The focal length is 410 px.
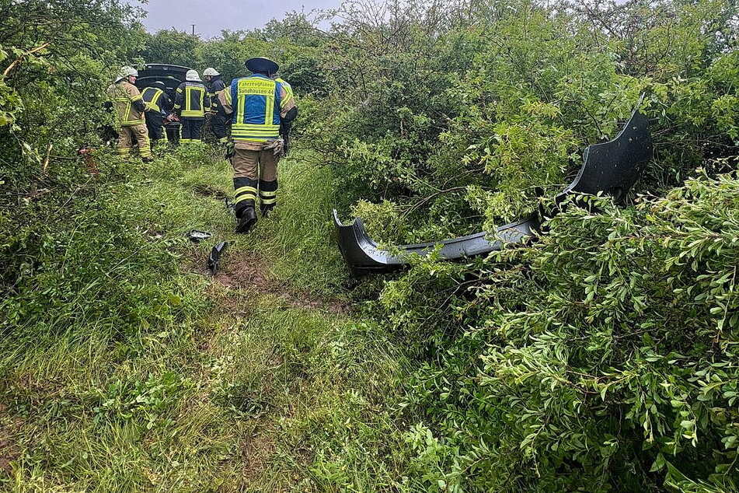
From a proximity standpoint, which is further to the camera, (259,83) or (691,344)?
(259,83)

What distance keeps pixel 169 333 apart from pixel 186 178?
3916 mm

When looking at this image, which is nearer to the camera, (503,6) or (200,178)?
(503,6)

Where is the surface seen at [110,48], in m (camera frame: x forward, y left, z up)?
(4.55, 2.85, 2.18)

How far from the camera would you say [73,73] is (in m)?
3.45

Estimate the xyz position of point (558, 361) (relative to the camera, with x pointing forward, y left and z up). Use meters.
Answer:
(1.32, -0.61, -0.37)

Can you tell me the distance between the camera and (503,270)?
2047 millimetres

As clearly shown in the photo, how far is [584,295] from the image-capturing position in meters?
1.58

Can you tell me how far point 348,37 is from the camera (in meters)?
4.73

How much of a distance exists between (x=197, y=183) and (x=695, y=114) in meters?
5.60

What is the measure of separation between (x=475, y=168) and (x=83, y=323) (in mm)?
2849

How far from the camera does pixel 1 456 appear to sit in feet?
6.05

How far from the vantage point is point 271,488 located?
182 centimetres

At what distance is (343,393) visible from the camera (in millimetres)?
2244

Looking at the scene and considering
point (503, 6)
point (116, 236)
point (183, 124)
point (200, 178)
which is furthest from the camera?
point (183, 124)

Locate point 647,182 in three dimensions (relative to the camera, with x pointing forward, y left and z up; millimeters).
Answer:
(2842, -1917, 442)

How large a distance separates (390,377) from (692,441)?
4.81ft

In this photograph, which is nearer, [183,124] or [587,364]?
[587,364]

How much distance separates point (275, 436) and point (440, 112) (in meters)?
3.21

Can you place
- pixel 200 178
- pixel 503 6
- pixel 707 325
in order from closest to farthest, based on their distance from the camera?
1. pixel 707 325
2. pixel 503 6
3. pixel 200 178

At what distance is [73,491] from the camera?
5.65ft

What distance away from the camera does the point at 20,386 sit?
2.12 m

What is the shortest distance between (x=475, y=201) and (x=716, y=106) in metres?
1.44
